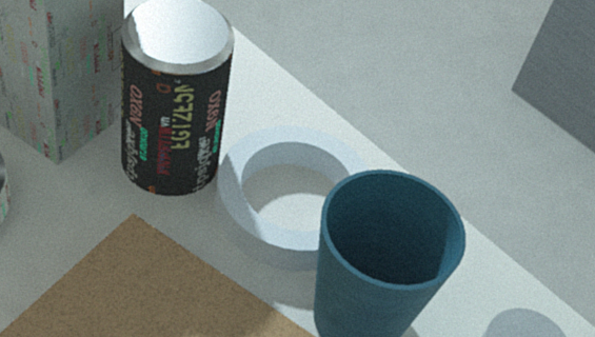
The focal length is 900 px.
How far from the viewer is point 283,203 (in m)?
0.61

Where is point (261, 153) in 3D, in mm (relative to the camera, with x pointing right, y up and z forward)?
(-24, 10, 617)

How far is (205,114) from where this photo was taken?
54.8cm

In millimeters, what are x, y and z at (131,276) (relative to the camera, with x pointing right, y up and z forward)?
(-97, -63, 528)

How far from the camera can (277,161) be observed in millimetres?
634

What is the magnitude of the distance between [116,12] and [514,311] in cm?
35.2

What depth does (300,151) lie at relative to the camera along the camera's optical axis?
0.63 metres

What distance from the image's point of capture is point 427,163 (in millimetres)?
1752

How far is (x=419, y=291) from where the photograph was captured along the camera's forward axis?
1.542ft

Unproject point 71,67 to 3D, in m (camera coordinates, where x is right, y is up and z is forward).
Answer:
(-0.138, 0.061, 0.557)

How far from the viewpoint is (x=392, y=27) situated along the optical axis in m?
2.00

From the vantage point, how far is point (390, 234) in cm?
54.7

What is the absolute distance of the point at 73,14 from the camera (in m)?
0.53
